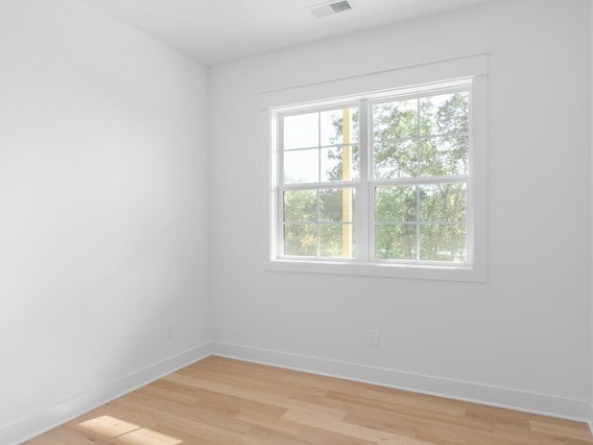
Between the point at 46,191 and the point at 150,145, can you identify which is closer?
the point at 46,191

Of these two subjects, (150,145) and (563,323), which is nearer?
(563,323)

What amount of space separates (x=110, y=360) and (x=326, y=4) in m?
3.08

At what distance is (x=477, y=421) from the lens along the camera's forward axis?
259cm

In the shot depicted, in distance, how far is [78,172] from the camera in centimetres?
271

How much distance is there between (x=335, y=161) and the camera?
139 inches

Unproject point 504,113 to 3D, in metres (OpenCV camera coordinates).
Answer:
(1.47, -0.77, 2.80)

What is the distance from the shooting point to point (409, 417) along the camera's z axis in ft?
8.69

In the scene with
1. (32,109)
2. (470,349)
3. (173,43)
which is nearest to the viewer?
(32,109)

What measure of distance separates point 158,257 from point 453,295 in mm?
2425

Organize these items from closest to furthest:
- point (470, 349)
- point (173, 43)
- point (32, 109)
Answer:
point (32, 109), point (470, 349), point (173, 43)

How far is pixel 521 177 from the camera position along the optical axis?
2.76 meters

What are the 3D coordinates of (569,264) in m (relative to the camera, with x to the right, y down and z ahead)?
(1.81, 0.28, 2.63)

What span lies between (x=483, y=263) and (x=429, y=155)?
931mm

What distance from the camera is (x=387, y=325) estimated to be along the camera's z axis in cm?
318

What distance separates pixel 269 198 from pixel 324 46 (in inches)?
55.7

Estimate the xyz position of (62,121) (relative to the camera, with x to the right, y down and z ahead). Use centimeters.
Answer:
(-157, -67, 260)

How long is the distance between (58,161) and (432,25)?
9.36ft

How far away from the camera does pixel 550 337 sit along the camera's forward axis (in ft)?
8.80

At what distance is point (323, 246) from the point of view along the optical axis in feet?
11.7

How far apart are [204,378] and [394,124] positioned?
2674 mm

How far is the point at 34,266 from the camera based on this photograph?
243 cm
